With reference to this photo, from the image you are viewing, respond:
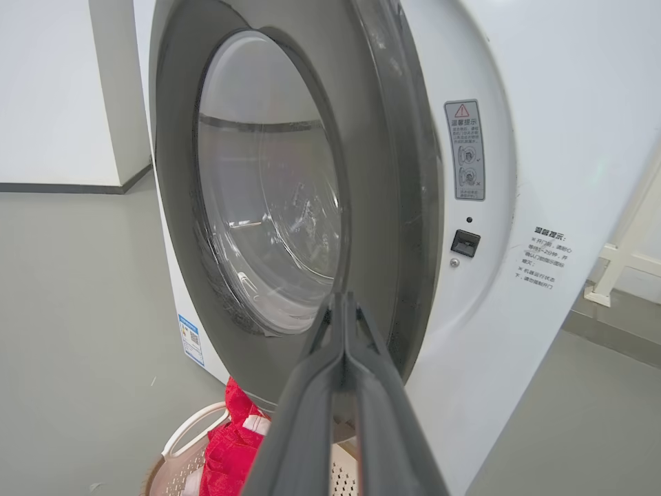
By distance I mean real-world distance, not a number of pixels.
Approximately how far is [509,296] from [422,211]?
0.182m

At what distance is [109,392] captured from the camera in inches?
26.78

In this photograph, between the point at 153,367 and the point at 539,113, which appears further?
the point at 153,367

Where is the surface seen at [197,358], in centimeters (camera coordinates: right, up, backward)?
(-29.2, -24.3, -72.2)

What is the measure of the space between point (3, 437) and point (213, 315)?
481mm

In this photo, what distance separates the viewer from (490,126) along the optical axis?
0.932 ft

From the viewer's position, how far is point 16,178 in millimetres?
1582

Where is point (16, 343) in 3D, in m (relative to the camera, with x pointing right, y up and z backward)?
(-0.757, -0.228, -0.773)

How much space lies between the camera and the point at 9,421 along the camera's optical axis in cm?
59.3

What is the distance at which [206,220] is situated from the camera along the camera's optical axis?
1.654 feet

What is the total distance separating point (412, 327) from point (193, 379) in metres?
0.693

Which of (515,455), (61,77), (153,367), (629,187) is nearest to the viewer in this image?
(629,187)

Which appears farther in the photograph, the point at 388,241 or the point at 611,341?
the point at 611,341

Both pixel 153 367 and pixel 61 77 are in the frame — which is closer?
pixel 153 367

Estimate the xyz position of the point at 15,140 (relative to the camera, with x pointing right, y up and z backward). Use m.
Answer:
(-1.403, 0.478, -1.493)

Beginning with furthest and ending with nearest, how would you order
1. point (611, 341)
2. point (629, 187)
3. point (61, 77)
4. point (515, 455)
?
point (61, 77), point (611, 341), point (515, 455), point (629, 187)

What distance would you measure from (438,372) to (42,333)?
95.4 centimetres

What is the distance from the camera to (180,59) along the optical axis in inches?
16.17

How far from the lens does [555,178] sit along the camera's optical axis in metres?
0.254

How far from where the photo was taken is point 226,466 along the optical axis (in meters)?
0.430

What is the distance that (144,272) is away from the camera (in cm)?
110.1

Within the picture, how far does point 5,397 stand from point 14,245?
0.785 meters

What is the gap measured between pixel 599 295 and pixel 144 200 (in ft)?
6.302
